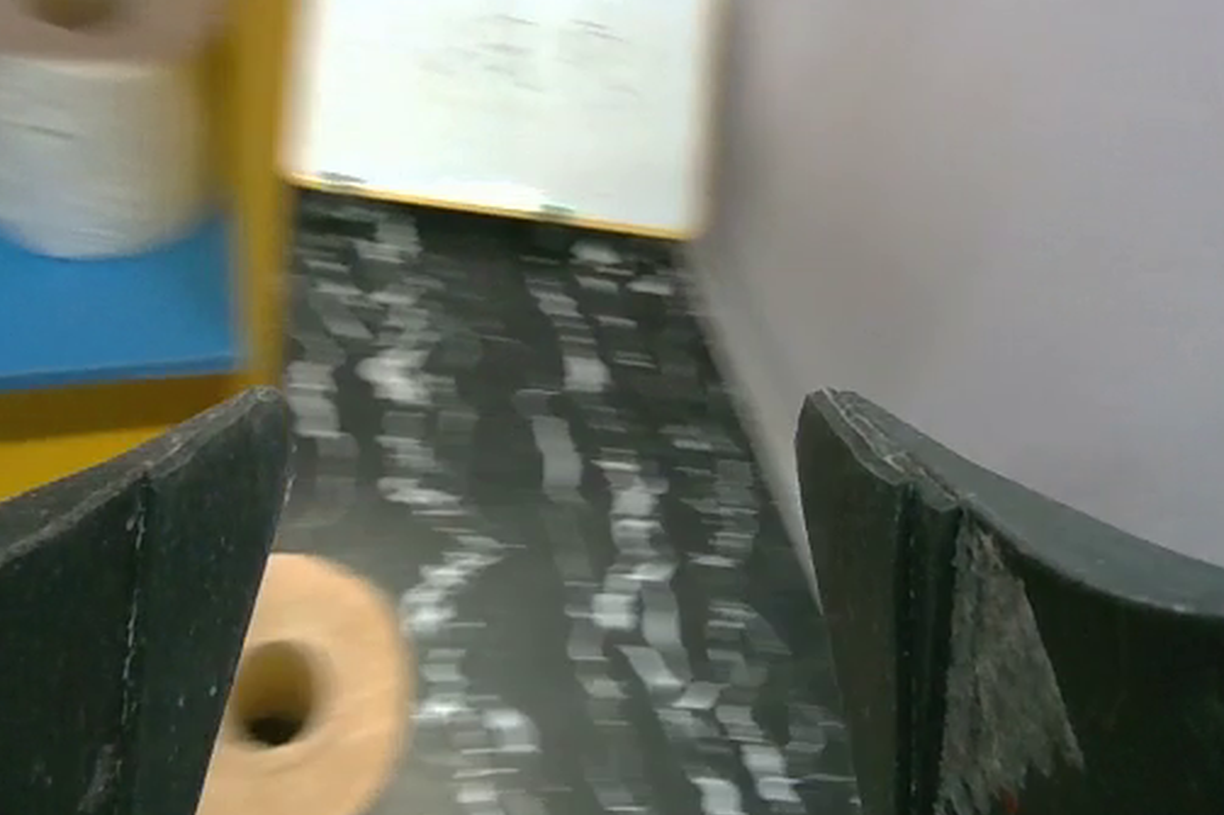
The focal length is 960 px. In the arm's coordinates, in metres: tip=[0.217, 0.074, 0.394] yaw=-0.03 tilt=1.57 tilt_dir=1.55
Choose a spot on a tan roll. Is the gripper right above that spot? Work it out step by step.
Tan roll: at (293, 706)
Spot straight below the gripper: (375, 801)
Gap right in the image ≈ -0.036 m
Gap up in the image ≈ 0.039 m
Image right, in the arm's axes = (cos(yaw), sin(yaw)) = (cos(-0.03), sin(-0.03)) = (1.000, -0.030)
Image up, in the arm's axes = (-sin(yaw), cos(yaw)) = (0.030, 1.000)
Move = gap right × image right + gap up × image up = -0.036 × (1.000, -0.030) + 0.039 × (0.030, 1.000) = (-0.035, 0.040) m
New position = tip + move = (0.217, 0.074) + (-0.035, 0.040) = (0.182, 0.114) m
Distance to move = √((-0.035)² + 0.040²) = 0.053 m
Lined up (within 0.02 m)? 0.053 ≥ 0.02, so no
